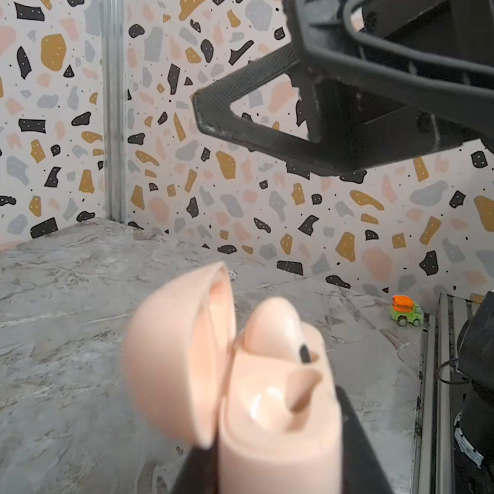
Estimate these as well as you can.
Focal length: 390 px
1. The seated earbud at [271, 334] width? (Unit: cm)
Around 1.2 cm.
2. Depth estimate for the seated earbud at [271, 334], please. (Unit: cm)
Around 8.0 cm.
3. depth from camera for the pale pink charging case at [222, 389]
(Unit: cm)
Around 7.1 cm.
